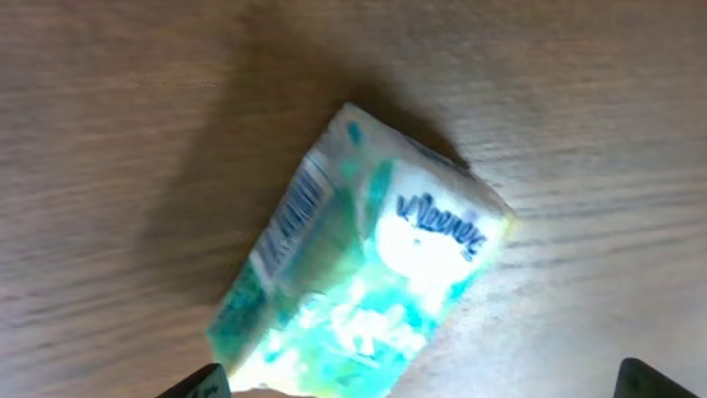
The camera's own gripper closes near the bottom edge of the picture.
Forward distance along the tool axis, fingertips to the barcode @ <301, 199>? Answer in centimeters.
3.6
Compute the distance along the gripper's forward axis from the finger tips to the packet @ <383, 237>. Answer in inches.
0.8
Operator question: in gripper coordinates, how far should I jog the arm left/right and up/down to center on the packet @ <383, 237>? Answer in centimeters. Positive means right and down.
(-0.8, -2.2)
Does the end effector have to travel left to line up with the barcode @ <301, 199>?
yes
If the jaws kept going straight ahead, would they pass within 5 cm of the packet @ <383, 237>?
yes
